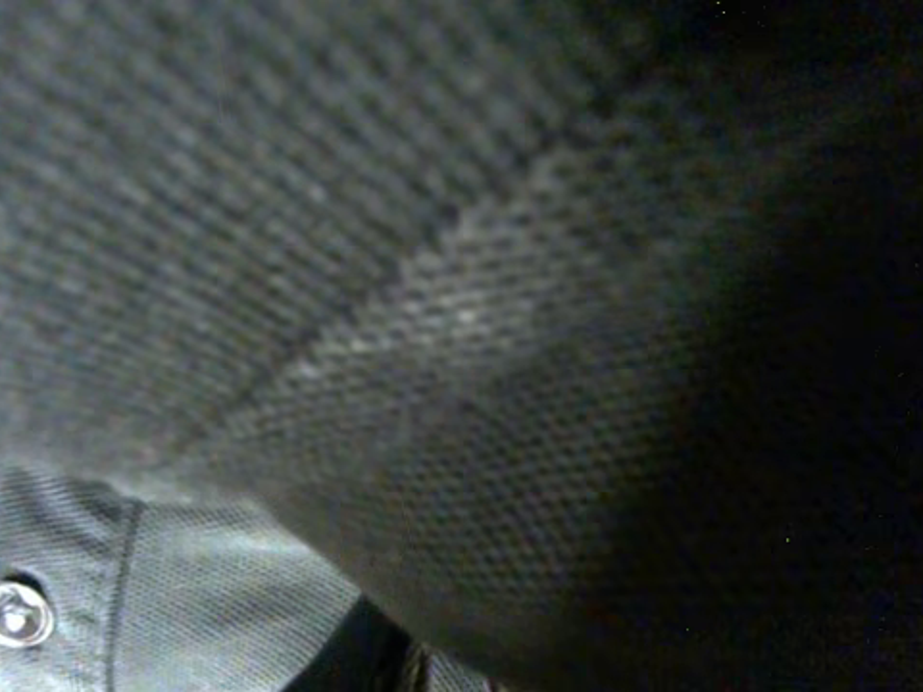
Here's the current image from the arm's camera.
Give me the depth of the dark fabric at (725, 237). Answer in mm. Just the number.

63

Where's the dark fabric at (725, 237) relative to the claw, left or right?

right

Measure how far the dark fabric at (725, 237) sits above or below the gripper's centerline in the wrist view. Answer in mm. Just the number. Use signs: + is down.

-55

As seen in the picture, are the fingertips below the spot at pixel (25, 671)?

no

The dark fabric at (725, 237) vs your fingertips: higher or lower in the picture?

higher

